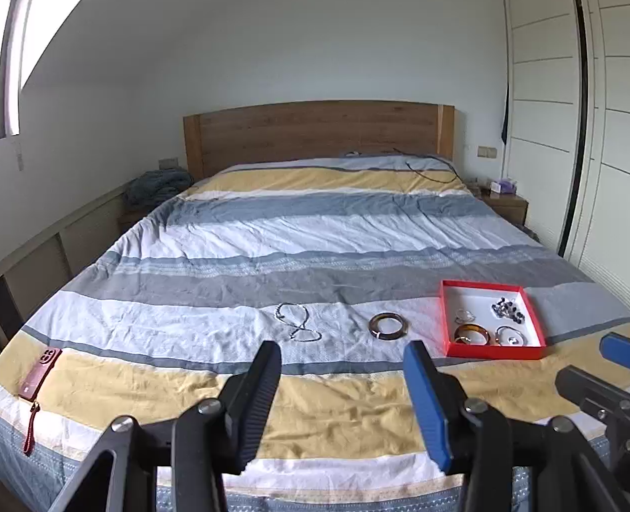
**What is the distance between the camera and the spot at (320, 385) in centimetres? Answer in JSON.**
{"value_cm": 46.2}

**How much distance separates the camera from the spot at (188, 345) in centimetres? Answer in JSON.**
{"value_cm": 55.9}

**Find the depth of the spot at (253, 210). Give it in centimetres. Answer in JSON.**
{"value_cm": 131.4}

